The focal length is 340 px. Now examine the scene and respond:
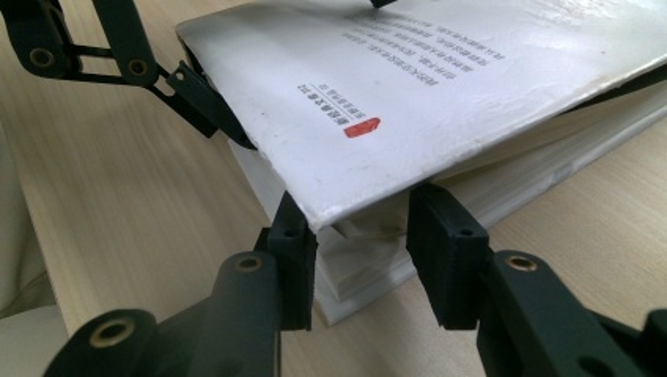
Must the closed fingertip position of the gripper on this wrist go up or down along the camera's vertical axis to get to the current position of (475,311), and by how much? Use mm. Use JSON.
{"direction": "down", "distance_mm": 20}

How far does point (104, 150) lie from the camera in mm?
167

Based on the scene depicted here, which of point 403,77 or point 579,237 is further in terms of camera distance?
point 579,237

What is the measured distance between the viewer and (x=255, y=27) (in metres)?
0.135

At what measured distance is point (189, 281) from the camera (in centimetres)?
13.1

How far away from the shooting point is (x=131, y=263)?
0.135 metres

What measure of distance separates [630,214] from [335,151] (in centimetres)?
14.7

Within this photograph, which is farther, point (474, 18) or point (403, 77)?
point (474, 18)

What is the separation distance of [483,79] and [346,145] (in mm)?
42

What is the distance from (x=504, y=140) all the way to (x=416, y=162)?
22 mm

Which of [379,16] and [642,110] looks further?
[642,110]

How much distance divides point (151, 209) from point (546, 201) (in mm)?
172

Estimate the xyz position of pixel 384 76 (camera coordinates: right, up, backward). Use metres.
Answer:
(0.014, 0.031, -0.093)

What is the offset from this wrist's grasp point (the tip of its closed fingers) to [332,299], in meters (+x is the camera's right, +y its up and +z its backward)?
(-0.009, -0.030, 0.000)

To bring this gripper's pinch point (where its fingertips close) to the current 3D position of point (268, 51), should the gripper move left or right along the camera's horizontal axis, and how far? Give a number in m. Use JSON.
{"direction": "left", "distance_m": 0.030}

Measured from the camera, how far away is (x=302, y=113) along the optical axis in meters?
0.085

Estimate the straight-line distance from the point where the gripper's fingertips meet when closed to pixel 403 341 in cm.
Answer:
5.0

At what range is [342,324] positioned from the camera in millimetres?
120

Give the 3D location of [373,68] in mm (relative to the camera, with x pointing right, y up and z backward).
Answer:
(11, 34, -96)

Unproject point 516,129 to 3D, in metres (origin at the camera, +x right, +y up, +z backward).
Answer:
(0.041, 0.013, -0.076)

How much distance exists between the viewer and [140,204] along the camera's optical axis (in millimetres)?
149

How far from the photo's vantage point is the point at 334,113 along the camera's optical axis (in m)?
0.084

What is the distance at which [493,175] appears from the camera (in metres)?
0.121

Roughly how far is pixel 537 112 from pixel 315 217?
5.8cm

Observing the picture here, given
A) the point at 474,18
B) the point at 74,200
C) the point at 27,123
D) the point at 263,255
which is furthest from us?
the point at 27,123

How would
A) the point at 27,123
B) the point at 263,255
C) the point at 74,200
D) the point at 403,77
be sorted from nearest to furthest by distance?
1. the point at 263,255
2. the point at 403,77
3. the point at 74,200
4. the point at 27,123

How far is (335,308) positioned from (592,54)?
106 mm
